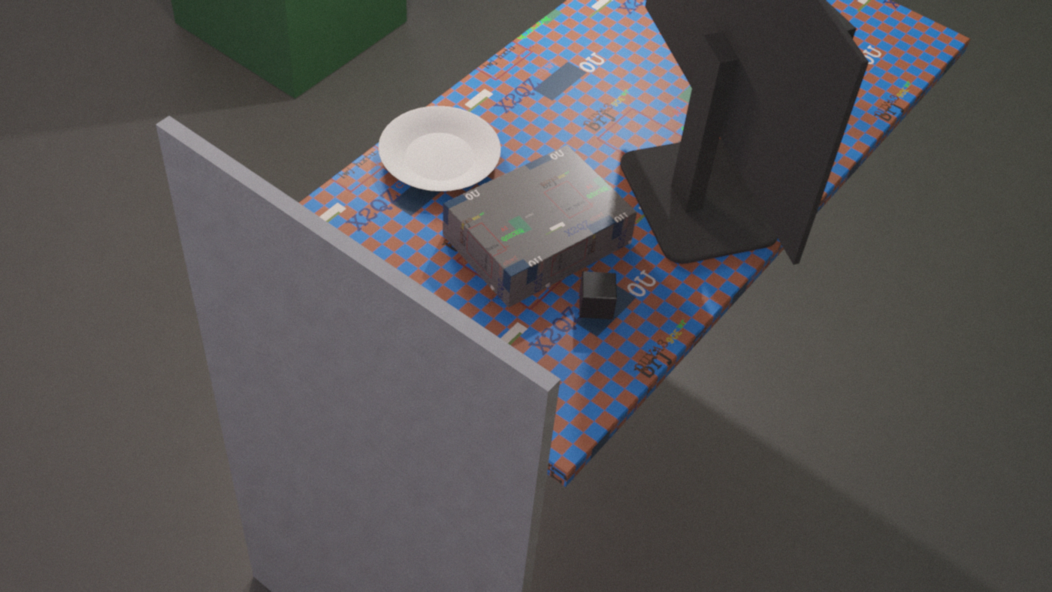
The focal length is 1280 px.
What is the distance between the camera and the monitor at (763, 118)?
It's about 155 centimetres away.

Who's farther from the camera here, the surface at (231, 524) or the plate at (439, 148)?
The more distant is the surface at (231, 524).

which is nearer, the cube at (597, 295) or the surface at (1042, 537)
It looks like the cube at (597, 295) is nearer.

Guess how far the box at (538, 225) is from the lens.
Somewhere near 168 centimetres.

